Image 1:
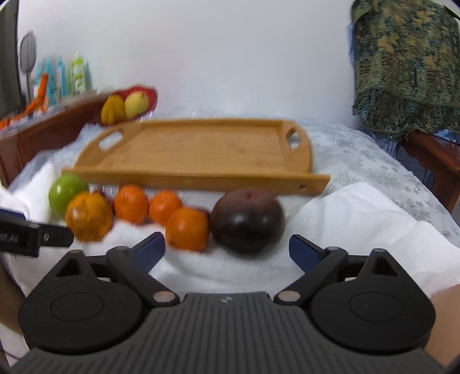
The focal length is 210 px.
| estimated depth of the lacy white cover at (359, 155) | 33.6cm. |
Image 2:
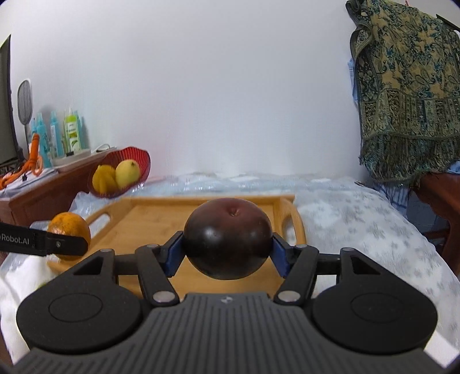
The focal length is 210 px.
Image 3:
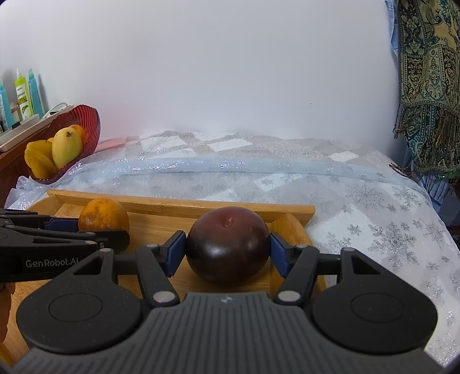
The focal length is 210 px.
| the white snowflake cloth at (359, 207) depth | 23.6cm. |
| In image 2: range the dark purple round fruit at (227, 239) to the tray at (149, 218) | 32.1cm. |
